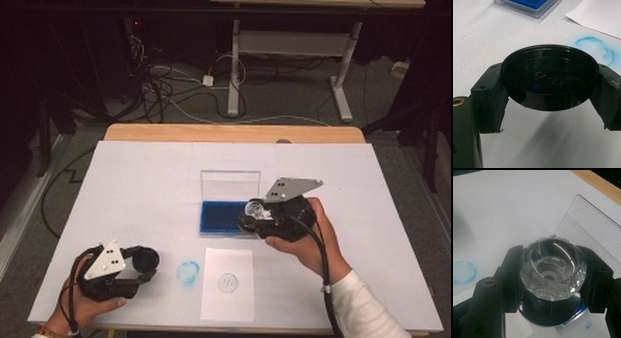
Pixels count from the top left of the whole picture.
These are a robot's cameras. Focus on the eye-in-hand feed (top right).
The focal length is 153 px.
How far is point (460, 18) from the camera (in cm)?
23.0
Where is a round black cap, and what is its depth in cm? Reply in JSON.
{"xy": [550, 79], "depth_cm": 9.2}
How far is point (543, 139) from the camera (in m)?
0.13
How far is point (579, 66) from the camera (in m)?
0.09
